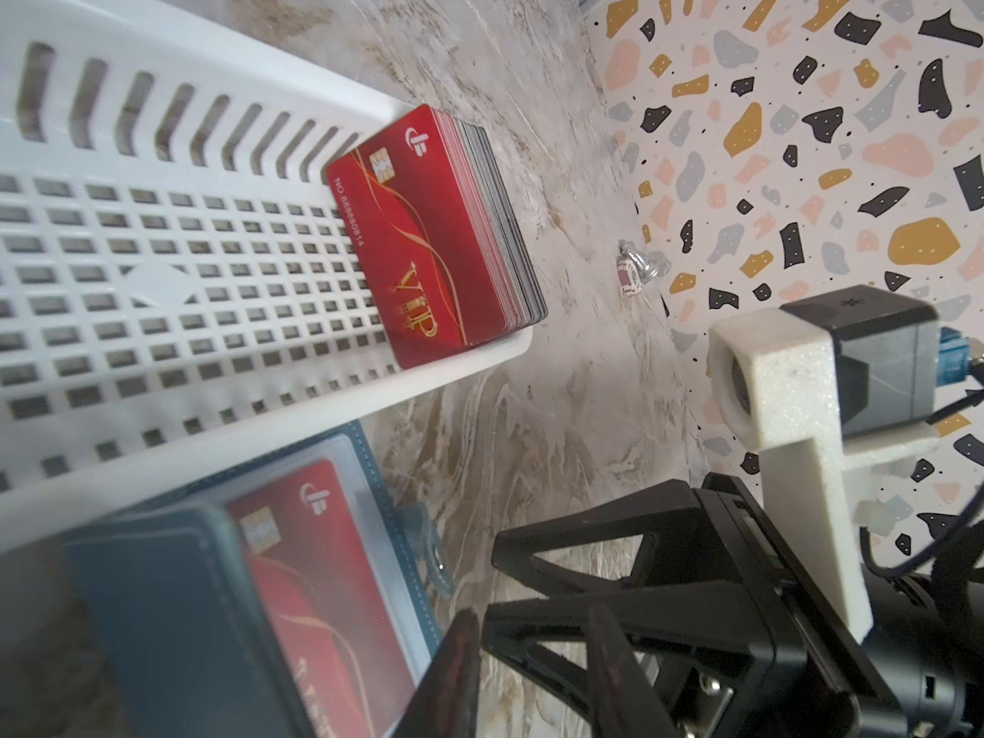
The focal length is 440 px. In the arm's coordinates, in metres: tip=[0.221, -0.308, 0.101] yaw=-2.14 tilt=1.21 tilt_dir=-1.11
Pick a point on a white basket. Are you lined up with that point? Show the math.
White basket: pixel (143, 297)
Spot straight below the gripper: (315, 639)
Gap right in the picture ≈ -0.069 m
Gap up in the picture ≈ 0.082 m
Picture right, in the arm's axes = (cos(yaw), sin(yaw)) = (cos(-2.14), sin(-2.14)) = (-0.539, -0.842)
Picture up, in the arm's axes = (-sin(yaw), cos(yaw)) = (0.842, -0.539)
Move = gap right · picture right + gap up · picture up = -0.069 · (-0.539, -0.842) + 0.082 · (0.842, -0.539) = (0.106, 0.014) m
Goal = tip + move = (0.221, -0.308) + (0.106, 0.014) = (0.327, -0.294) m
Length of the move = √(0.106² + 0.014²) = 0.107 m
Lined up (within 0.02 m)? 0.107 ≥ 0.02, so no
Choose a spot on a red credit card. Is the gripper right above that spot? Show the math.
Red credit card: pixel (299, 534)
Spot straight below the gripper: (315, 639)
Gap right in the picture ≈ -0.013 m
Gap up in the picture ≈ 0.027 m
Picture right, in the arm's axes = (cos(yaw), sin(yaw)) = (cos(-2.14), sin(-2.14)) = (-0.539, -0.842)
Picture up, in the arm's axes = (-sin(yaw), cos(yaw)) = (0.842, -0.539)
Move = gap right · picture right + gap up · picture up = -0.013 · (-0.539, -0.842) + 0.027 · (0.842, -0.539) = (0.030, -0.004) m
Goal = tip + move = (0.221, -0.308) + (0.030, -0.004) = (0.251, -0.312) m
Length of the move = √(0.030² + (-0.004)²) = 0.030 m
Lined up (within 0.02 m)? 0.030 ≥ 0.02, so no
